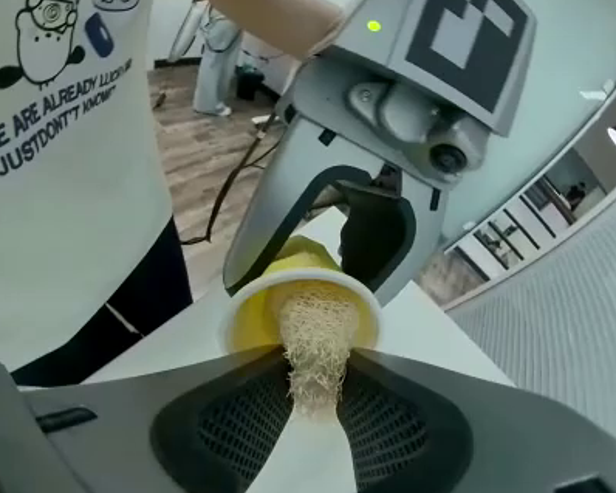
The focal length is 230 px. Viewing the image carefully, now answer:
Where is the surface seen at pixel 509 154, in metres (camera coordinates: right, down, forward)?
(1.323, -0.584, 1.143)

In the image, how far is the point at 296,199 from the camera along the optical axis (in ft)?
0.382

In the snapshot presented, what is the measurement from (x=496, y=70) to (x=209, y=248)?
1.222 metres

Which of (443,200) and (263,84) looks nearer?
(443,200)

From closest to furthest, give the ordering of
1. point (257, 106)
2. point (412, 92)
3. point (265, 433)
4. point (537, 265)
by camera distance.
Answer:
point (265, 433)
point (412, 92)
point (537, 265)
point (257, 106)

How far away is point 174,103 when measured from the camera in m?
1.585

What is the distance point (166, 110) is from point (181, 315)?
195.0 cm

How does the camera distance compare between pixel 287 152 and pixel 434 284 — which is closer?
pixel 287 152

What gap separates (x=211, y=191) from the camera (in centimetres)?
129.1

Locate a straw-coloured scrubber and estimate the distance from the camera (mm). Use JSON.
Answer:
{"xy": [314, 352], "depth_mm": 73}

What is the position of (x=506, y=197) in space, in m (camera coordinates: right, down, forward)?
(1.391, -0.319, 1.289)

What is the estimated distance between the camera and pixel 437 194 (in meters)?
0.130

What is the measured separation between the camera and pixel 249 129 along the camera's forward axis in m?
1.733

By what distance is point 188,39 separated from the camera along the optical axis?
1.273 metres

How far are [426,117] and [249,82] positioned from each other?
2353 millimetres

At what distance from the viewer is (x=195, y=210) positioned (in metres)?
1.194

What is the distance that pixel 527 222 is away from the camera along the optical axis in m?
1.467

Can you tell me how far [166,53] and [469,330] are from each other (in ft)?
10.216
